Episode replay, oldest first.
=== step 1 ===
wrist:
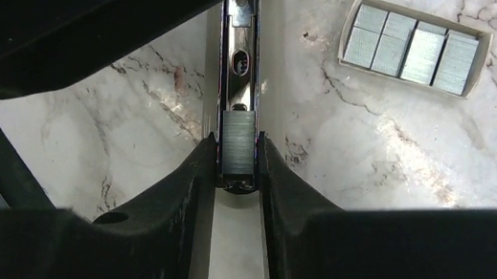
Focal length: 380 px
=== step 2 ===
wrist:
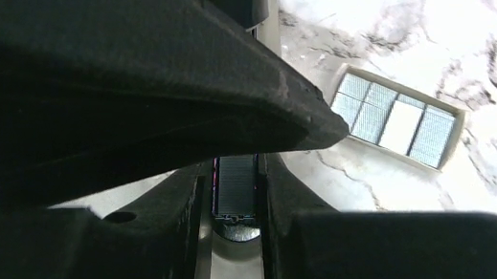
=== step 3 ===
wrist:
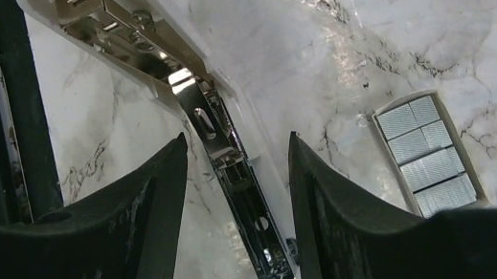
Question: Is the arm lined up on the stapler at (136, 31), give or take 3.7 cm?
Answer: nope

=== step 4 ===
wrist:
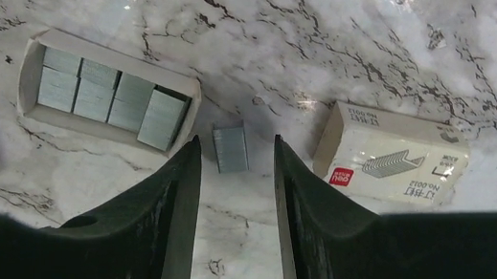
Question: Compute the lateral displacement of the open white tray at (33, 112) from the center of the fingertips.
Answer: Lining my fingers up with the open white tray at (33, 112) takes a sideways move of 7.5 cm left.

